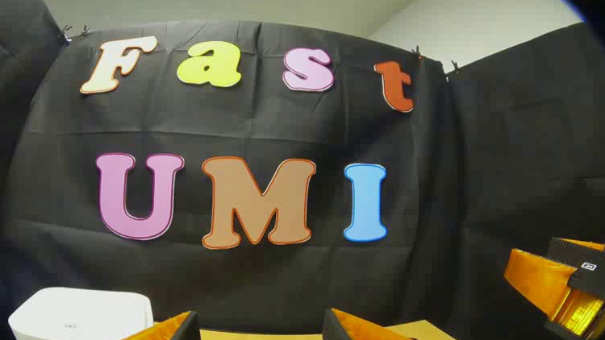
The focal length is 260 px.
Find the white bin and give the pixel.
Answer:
(80,324)

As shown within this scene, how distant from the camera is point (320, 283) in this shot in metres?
0.728

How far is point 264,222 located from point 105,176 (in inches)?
21.19

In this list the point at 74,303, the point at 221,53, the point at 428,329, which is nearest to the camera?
the point at 74,303

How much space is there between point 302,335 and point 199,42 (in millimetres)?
1202

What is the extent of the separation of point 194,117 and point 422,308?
1.055 m

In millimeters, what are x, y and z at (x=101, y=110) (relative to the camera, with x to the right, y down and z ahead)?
(-675, -257, 657)

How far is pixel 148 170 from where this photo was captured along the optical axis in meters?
0.672

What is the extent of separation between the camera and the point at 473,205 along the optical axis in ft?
2.209

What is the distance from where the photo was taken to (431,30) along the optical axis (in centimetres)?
106.9

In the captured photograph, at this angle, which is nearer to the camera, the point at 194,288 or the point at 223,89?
the point at 194,288

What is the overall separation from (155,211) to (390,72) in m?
0.992

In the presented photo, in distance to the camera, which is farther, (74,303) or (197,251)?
(197,251)

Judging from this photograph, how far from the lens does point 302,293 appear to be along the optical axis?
71.5cm

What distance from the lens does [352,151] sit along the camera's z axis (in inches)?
31.97

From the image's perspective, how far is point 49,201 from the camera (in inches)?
20.77

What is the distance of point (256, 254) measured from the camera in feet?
2.323

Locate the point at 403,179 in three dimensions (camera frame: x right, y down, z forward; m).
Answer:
(0.335, 0.028, 0.795)
